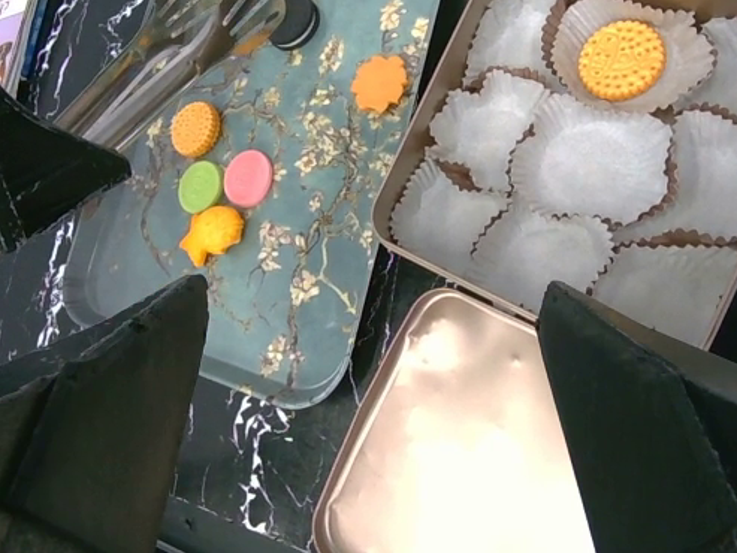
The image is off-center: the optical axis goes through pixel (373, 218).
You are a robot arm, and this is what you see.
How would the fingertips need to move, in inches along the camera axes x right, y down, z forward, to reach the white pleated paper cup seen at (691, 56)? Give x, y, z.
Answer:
(6.8, -4.2, 6.4)
